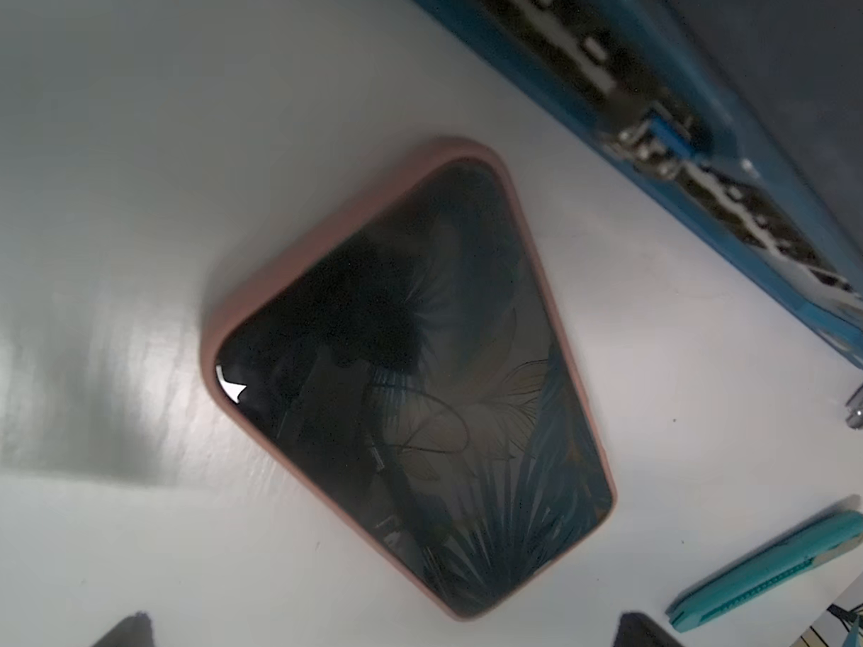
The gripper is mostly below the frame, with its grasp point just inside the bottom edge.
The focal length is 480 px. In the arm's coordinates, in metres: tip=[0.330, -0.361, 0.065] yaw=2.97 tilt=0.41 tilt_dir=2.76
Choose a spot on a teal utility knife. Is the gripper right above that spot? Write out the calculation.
Teal utility knife: pixel (839, 532)
Spot straight below the gripper: (330, 503)
Error right in the picture ≈ 0.305 m
Error up in the picture ≈ -0.139 m
Picture right, in the arm's axes = (cos(yaw), sin(yaw)) = (cos(2.97), sin(2.97)) = (-0.985, 0.171)
Picture up, in the arm's axes = (-sin(yaw), cos(yaw)) = (-0.171, -0.985)
Move = error right × picture right + error up × picture up = 0.305 × (-0.985, 0.171) + (-0.139) × (-0.171, -0.985) = (-0.277, 0.189) m
Goal = tip + move = (0.330, -0.361) + (-0.277, 0.189) = (0.053, -0.172) m
Distance to move = √((-0.277)² + 0.189²) = 0.335 m
Lined up (within 0.02 m)? 0.335 ≥ 0.02, so no
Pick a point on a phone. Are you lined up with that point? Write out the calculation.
Phone: pixel (385, 358)
Spot straight below the gripper: (330, 503)
Error right in the picture ≈ 0.016 m
Error up in the picture ≈ 0.037 m
Picture right, in the arm's axes = (cos(yaw), sin(yaw)) = (cos(2.97), sin(2.97)) = (-0.985, 0.171)
Picture up, in the arm's axes = (-sin(yaw), cos(yaw)) = (-0.171, -0.985)
Move = error right × picture right + error up × picture up = 0.016 × (-0.985, 0.171) + 0.037 × (-0.171, -0.985) = (-0.022, -0.034) m
Goal = tip + move = (0.330, -0.361) + (-0.022, -0.034) = (0.308, -0.395) m
Distance to move = √((-0.022)² + (-0.034)²) = 0.040 m
Lined up (within 0.02 m)? 0.040 ≥ 0.02, so no
